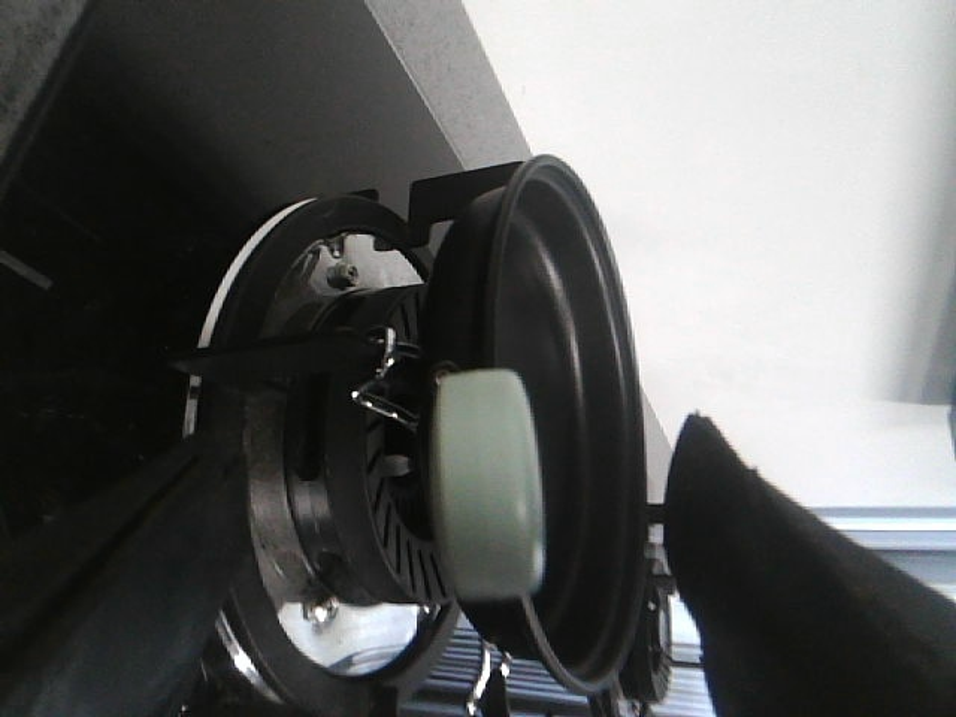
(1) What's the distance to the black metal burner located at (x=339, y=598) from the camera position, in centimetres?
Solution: 23.0 centimetres
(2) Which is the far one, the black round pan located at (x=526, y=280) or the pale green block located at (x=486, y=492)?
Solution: the black round pan
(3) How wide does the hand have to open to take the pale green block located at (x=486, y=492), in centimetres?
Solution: 1.4 centimetres
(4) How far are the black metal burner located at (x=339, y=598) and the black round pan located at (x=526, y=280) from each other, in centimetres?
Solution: 12.5 centimetres
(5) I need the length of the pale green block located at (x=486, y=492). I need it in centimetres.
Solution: 3.0 centimetres
